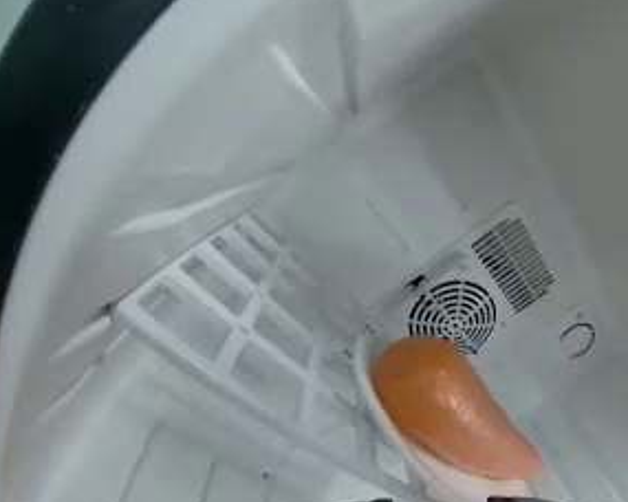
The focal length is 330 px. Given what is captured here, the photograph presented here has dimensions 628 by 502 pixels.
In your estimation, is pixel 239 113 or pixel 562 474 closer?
pixel 239 113

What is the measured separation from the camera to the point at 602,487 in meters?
0.166

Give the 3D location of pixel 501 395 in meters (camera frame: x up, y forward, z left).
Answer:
(-0.149, 0.287, -0.191)

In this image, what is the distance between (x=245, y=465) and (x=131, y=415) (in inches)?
4.78

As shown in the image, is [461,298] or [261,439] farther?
[261,439]

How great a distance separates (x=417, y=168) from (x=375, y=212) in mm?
44

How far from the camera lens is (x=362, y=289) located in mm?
270

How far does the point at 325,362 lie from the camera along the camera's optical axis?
153 mm

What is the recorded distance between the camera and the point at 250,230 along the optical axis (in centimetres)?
20.6

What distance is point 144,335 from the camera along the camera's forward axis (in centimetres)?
9.9

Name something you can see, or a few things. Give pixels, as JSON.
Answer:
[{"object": "white plate", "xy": [417, 461]}]

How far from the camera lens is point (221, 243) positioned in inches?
6.63

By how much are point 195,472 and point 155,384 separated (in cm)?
8.6

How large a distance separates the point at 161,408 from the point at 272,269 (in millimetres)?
200

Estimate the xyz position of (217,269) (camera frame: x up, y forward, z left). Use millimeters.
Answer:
(-7, 149, 41)

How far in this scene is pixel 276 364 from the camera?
0.128 metres

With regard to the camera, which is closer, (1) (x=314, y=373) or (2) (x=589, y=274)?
(1) (x=314, y=373)

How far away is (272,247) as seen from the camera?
0.213m
